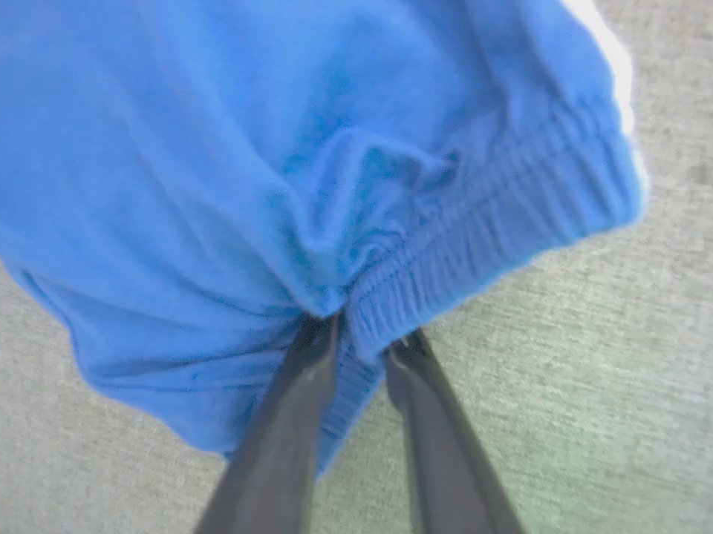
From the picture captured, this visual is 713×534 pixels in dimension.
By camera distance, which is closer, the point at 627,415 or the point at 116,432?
the point at 627,415

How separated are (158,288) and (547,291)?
0.330 feet

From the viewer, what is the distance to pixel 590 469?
8.9 cm

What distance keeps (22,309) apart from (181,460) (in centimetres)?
7.5

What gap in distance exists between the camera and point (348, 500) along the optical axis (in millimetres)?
100

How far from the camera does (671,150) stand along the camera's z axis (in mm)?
87

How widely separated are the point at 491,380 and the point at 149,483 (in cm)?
10.7

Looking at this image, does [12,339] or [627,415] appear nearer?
[627,415]

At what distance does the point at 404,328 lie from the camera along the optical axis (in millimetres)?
85

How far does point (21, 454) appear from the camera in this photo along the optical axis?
0.399 ft

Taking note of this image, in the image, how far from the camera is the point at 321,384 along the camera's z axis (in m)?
0.073

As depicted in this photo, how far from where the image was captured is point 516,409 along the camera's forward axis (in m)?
0.092

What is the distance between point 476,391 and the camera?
9.3 cm

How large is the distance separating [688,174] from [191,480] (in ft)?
0.511

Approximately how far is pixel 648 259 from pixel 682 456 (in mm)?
47

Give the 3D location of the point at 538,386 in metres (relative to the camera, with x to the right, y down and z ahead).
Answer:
(0.045, 0.029, 0.091)

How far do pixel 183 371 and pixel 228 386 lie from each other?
0.014 meters

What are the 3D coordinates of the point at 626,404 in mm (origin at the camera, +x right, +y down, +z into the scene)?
(64, 33, 88)

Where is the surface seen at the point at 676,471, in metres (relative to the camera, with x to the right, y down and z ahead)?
(0.076, 0.048, 0.086)

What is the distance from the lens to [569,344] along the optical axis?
0.090 meters

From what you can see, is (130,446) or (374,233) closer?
(374,233)
